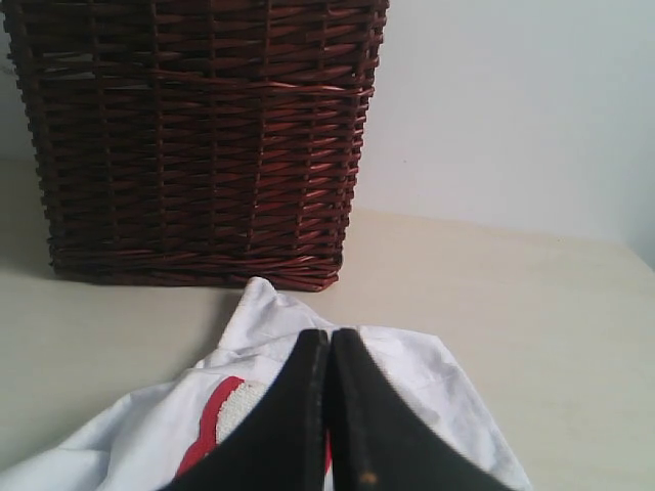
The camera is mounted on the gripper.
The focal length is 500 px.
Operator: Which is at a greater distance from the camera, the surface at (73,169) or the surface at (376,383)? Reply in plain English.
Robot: Depth comparison of the surface at (73,169) and the surface at (376,383): the farther is the surface at (73,169).
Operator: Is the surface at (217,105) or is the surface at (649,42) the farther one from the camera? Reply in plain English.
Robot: Comparing how far the surface at (217,105) and the surface at (649,42) are from the camera, the farther is the surface at (649,42).
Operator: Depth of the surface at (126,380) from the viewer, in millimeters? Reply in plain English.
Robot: Seen from the camera, the surface at (126,380) lies at a depth of 380mm.
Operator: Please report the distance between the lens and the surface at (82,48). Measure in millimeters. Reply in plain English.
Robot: Judging by eye, the surface at (82,48) is 384mm from the camera.
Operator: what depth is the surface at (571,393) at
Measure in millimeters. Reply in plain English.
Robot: The surface at (571,393) is at a depth of 432mm.
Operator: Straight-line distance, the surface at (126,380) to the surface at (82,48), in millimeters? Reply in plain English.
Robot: Going straight from the surface at (126,380) to the surface at (82,48) covers 252mm.
